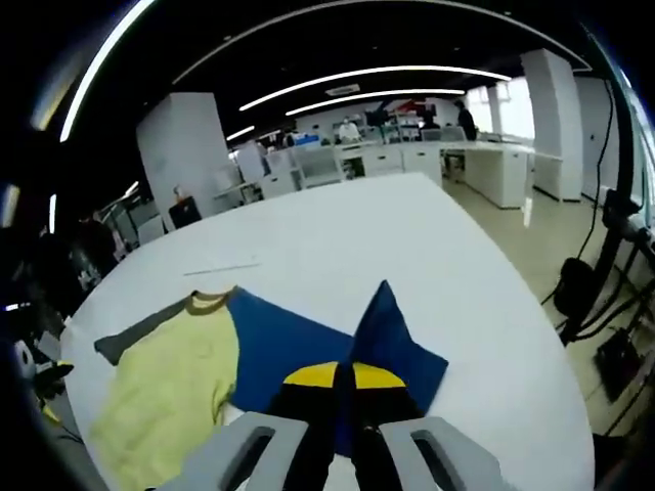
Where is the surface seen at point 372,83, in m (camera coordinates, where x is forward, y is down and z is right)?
(4.445, -4.947, 0.926)

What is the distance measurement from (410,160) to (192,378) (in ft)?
7.452

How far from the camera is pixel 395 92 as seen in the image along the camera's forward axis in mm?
4599

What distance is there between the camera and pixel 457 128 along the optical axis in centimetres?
260.7

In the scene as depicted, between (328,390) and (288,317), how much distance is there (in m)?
0.214

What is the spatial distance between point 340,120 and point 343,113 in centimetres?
24.4

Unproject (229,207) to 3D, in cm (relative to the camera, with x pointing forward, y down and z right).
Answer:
(286.8, -82.0, -160.8)

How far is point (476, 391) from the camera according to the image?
0.464ft

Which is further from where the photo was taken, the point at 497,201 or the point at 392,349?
the point at 497,201

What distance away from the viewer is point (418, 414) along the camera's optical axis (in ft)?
0.197

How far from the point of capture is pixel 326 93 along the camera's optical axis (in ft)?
15.541

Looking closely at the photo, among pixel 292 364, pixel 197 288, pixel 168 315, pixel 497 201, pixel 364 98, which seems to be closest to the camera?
pixel 292 364

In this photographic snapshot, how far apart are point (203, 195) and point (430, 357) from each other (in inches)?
124.70

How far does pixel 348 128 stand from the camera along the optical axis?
16.375 feet

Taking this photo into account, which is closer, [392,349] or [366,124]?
[392,349]

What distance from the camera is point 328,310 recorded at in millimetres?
284

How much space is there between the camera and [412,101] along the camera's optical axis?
15.426 feet

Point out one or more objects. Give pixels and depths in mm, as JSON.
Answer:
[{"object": "blue sleeve", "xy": [307, 343], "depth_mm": 239}]
